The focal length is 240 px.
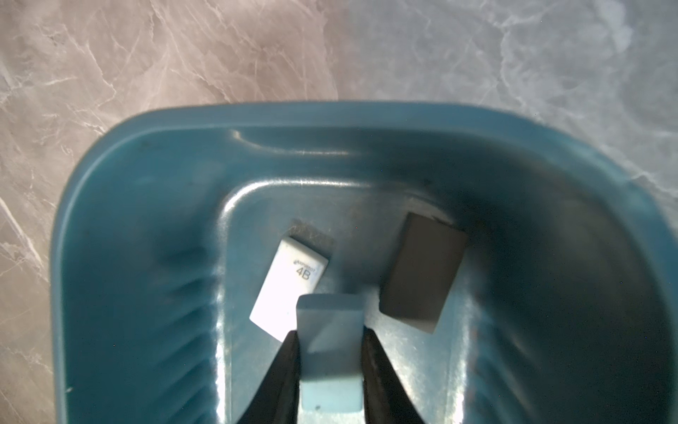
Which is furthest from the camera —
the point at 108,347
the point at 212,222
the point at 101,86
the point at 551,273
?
the point at 101,86

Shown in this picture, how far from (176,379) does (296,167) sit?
11.9cm

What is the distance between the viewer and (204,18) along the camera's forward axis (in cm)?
13.1

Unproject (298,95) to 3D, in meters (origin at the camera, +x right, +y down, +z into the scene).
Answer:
(-0.017, -0.053, 0.122)

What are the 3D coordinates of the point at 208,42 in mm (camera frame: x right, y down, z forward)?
(-68, -84, 131)

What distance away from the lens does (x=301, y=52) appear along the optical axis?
120mm

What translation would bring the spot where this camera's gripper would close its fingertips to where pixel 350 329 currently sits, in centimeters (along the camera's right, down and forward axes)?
(0.6, -0.9, -0.8)

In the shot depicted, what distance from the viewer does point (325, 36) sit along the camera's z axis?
117 mm

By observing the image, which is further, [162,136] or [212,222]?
[212,222]

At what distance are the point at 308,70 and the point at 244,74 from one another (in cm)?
3.6

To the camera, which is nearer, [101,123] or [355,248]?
[355,248]

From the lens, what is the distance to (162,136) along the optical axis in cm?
6.8

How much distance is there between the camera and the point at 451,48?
10.5 cm

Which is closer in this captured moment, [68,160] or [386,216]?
[386,216]

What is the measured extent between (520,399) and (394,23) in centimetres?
14.7

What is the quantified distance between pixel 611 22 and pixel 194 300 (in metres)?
0.218

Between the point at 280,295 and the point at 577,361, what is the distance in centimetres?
10.4

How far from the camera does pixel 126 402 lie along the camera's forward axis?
99 millimetres

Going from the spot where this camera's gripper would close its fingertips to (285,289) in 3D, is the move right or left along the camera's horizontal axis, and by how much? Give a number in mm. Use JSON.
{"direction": "left", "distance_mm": 23}

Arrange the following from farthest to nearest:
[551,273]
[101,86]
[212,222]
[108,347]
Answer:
[101,86] → [212,222] → [108,347] → [551,273]

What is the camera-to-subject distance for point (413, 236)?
0.103 metres

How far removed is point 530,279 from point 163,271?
0.145 meters

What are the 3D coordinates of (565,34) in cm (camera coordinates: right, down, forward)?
(9.5, -6.5, 9.6)

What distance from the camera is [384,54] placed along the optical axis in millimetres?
112

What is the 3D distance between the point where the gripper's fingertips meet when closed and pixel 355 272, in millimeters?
33

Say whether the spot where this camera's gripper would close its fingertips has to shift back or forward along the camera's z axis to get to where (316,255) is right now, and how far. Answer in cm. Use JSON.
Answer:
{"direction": "forward", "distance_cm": 1.8}

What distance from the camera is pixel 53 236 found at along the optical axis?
2.98 inches
